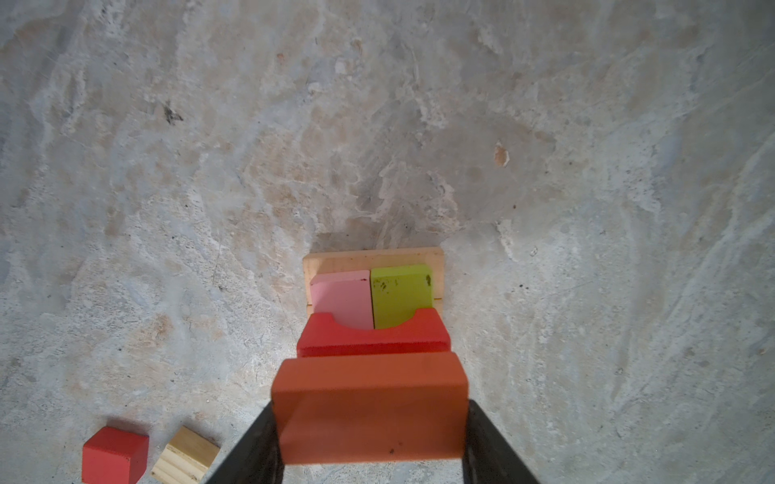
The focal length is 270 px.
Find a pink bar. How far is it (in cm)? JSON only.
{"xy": [344, 299], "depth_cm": 13.2}
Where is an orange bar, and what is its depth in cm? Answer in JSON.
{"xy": [372, 402], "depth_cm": 8.2}
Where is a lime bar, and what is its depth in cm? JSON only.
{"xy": [400, 293], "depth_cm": 13.1}
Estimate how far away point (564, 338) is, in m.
0.167
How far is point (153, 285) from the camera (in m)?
0.163
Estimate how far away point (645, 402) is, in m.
0.176
